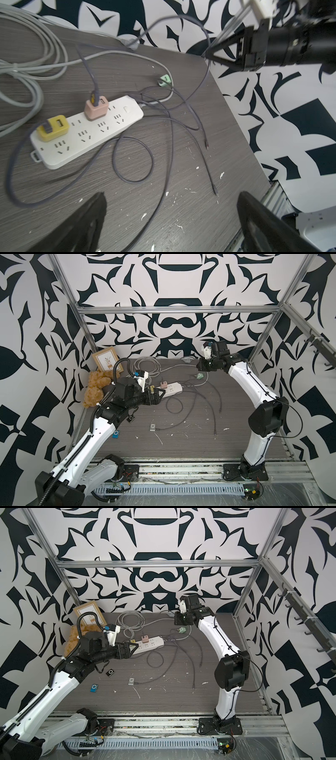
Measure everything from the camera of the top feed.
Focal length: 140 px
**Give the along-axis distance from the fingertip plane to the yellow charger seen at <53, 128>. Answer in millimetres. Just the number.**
140

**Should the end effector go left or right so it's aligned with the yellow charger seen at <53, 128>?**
left

